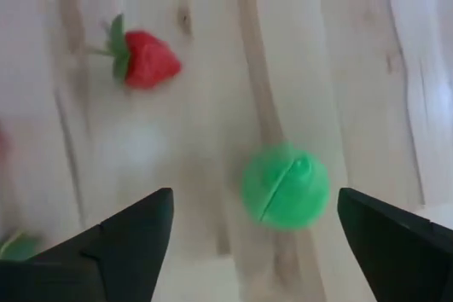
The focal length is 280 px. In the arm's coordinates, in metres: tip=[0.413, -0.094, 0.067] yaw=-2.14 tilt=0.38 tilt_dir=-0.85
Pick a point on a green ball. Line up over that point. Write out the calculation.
Green ball: pixel (285, 185)
Going straight down, the gripper lands at: (241, 181)
Gap right in the image ≈ 0.021 m
Gap up in the image ≈ 0.000 m
Image right, in the arm's axes = (cos(yaw), sin(yaw)) = (cos(-2.14), sin(-2.14)) = (-0.539, -0.842)
Image up, in the arm's axes = (-sin(yaw), cos(yaw)) = (0.842, -0.539)
Move = gap right × image right + gap up × image up = 0.021 × (-0.539, -0.842) + 0.000 × (0.842, -0.539) = (-0.011, -0.018) m
Goal = tip + move = (0.413, -0.094) + (-0.011, -0.018) = (0.402, -0.112) m
Length of the move = √((-0.011)² + (-0.018)²) = 0.021 m
Lined up before moving (within 0.02 m)? 0.021 ≥ 0.02, so no
